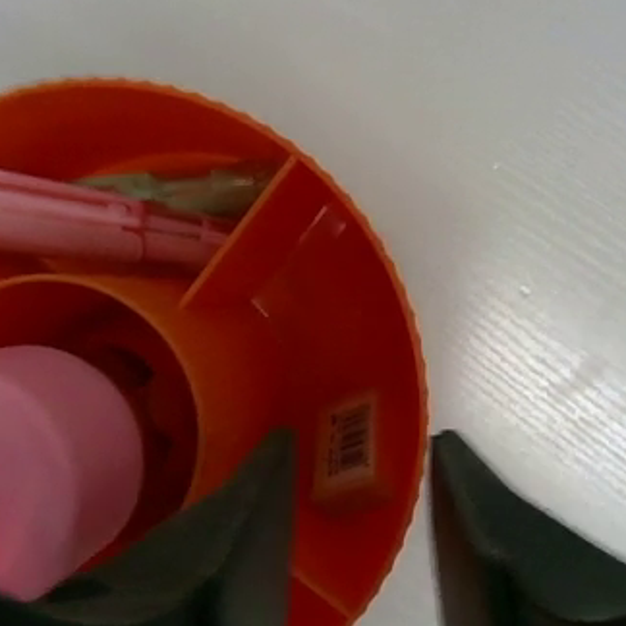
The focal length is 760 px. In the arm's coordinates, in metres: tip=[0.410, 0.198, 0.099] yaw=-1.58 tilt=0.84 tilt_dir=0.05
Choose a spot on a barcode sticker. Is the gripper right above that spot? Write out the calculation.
Barcode sticker: pixel (348, 447)
Going straight down, the gripper lands at: (373, 416)
Offset right in the picture ~ -0.006 m
Offset up in the picture ~ -0.008 m
Picture right, in the arm's axes = (cos(yaw), sin(yaw)) = (cos(-1.58), sin(-1.58)) = (-0.009, -1.000)
Picture up, in the arm's axes = (-sin(yaw), cos(yaw)) = (1.000, -0.009)
Move = offset right * picture right + offset up * picture up = -0.006 * (-0.009, -1.000) + (-0.008) * (1.000, -0.009) = (-0.008, 0.006) m
Goal = tip + move = (0.410, 0.198) + (-0.008, 0.006) = (0.402, 0.204) m
Length of the move = sqrt((-0.008)**2 + 0.006**2) = 0.010 m
Lined up (within 0.02 m)? 0.010 < 0.02, so yes
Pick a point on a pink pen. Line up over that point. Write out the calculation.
Pink pen: pixel (62, 215)
Going straight down, the gripper lands at: (373, 416)
Offset right in the picture ~ -0.075 m
Offset up in the picture ~ 0.050 m
Picture right, in the arm's axes = (cos(yaw), sin(yaw)) = (cos(-1.58), sin(-1.58)) = (-0.009, -1.000)
Picture up, in the arm's axes = (-sin(yaw), cos(yaw)) = (1.000, -0.009)
Move = offset right * picture right + offset up * picture up = -0.075 * (-0.009, -1.000) + 0.050 * (1.000, -0.009) = (0.051, 0.075) m
Goal = tip + move = (0.410, 0.198) + (0.051, 0.075) = (0.461, 0.273) m
Length of the move = sqrt(0.051**2 + 0.075**2) = 0.091 m
Already lined up (within 0.02 m)? 0.091 >= 0.02, so no
